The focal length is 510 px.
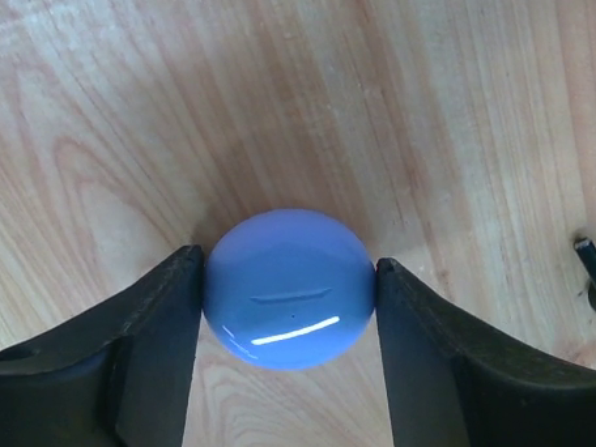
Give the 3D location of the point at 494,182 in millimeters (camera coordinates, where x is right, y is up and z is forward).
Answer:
(59, 12, 152)

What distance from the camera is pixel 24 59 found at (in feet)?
0.402

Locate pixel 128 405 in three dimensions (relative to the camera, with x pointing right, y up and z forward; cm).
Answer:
(-2.8, -3.0, 8.4)

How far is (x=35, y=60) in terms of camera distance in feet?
0.403

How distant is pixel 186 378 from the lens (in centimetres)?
12.8

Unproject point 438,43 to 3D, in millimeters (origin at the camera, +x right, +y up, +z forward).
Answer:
(37, 47, 132)

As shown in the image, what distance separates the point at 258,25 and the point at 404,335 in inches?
3.21

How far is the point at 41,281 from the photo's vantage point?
15.0cm

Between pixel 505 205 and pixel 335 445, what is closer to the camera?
pixel 505 205

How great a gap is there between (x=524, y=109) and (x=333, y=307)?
77 millimetres

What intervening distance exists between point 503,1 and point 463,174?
0.156 feet

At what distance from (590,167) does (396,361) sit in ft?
0.291

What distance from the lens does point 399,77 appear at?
135mm

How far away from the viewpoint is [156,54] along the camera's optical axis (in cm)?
12.5

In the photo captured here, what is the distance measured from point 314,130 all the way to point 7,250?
0.309 feet

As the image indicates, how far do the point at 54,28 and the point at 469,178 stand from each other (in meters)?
0.119

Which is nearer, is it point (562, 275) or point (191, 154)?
point (191, 154)

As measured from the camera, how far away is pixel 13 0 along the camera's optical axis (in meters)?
0.116

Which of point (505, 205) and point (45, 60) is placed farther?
point (505, 205)

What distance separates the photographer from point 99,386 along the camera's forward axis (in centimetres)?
7.2

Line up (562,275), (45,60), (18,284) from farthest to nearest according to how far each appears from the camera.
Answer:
(562,275) > (18,284) > (45,60)

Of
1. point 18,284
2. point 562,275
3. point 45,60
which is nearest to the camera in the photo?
point 45,60

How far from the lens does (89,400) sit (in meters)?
0.068
